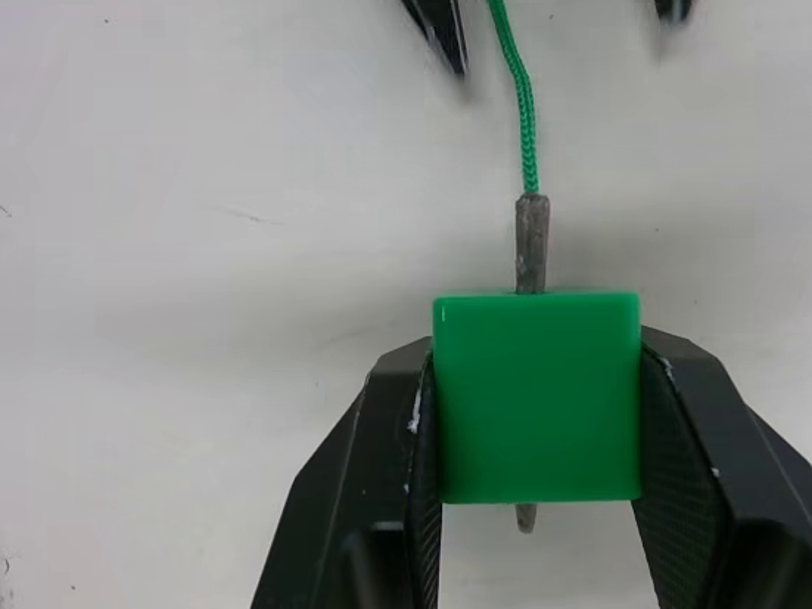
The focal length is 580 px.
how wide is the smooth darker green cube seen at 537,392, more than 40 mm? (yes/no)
No.
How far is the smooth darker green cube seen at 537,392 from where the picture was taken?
Around 3 in.
